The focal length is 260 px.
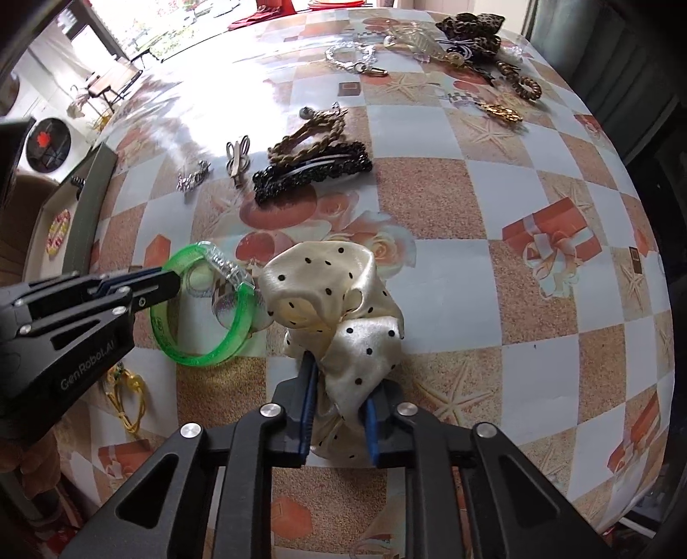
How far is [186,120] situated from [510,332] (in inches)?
13.72

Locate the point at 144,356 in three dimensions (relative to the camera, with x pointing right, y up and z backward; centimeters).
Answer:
(-13.9, -4.5, -15.0)

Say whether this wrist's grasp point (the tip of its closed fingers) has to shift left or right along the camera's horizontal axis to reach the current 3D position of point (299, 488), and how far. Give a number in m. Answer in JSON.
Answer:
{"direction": "left", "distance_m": 0.022}

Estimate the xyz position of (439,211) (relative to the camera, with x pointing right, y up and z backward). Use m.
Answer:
(0.062, 0.050, -0.147)

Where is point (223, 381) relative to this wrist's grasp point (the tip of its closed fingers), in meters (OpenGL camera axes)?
(-0.068, -0.015, -0.010)

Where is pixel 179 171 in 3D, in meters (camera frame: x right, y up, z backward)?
(-0.140, 0.108, -0.187)

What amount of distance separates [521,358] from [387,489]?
0.105 metres

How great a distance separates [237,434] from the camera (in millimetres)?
65

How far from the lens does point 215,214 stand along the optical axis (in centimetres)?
16.7

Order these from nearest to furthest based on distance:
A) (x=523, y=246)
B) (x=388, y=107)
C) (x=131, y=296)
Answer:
(x=131, y=296) < (x=523, y=246) < (x=388, y=107)

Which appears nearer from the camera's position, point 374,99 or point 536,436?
point 536,436

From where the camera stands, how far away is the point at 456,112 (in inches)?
6.57

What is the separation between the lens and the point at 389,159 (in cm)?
16.0

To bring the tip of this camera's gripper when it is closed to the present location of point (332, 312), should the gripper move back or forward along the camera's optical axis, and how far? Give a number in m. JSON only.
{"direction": "back", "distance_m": 0.032}

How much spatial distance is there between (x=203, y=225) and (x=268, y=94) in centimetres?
15.1

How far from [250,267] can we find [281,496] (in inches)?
5.50

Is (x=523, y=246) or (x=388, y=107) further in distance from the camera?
(x=388, y=107)

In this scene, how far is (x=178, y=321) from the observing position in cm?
15.2

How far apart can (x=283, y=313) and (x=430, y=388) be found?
3.34 inches

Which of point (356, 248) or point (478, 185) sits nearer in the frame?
point (356, 248)

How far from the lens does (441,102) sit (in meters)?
0.171

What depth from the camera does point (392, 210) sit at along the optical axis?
0.151 m

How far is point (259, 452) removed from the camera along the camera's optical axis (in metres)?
0.059

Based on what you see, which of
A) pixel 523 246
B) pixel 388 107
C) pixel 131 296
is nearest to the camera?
pixel 131 296

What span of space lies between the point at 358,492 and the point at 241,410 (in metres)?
0.081

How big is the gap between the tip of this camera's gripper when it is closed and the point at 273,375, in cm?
3.7

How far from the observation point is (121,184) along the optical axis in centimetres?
20.3
